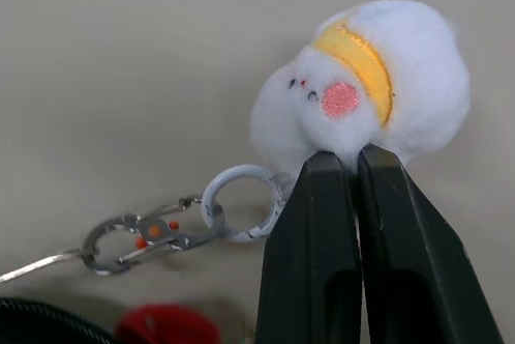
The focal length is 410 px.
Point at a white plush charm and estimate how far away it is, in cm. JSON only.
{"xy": [385, 80], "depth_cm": 9.8}
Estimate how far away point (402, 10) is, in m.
0.105
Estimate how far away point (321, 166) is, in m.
0.081
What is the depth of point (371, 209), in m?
0.071
